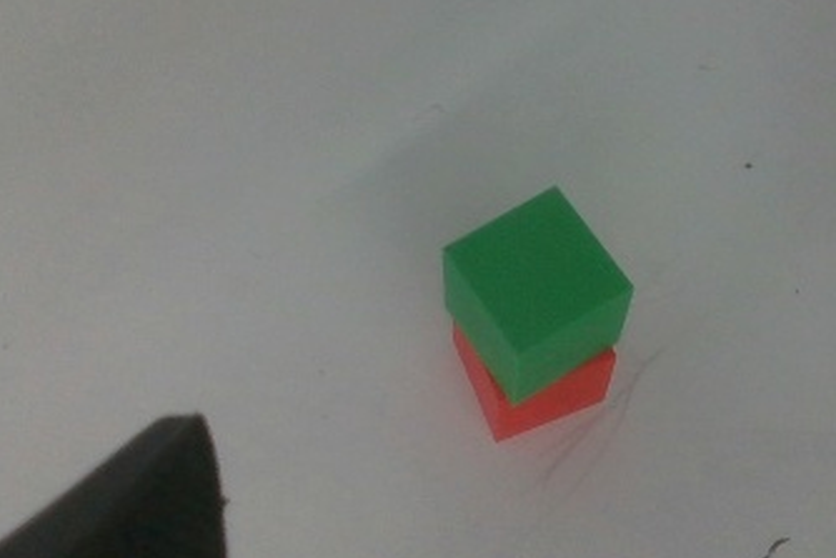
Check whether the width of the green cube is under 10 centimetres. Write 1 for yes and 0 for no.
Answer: 1
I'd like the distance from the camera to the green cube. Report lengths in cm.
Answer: Approximately 40.7 centimetres.
